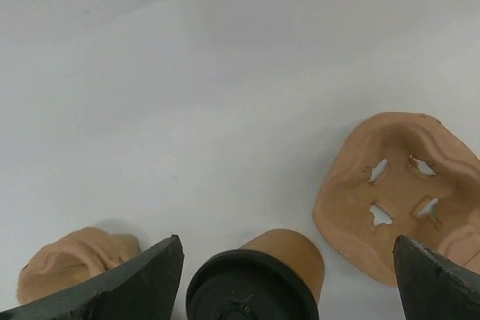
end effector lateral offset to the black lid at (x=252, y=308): Left 2.1 centimetres
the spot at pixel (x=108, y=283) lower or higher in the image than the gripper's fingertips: Lower
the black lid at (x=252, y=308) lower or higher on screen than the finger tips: Lower
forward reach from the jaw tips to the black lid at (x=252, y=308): 1.5 centimetres
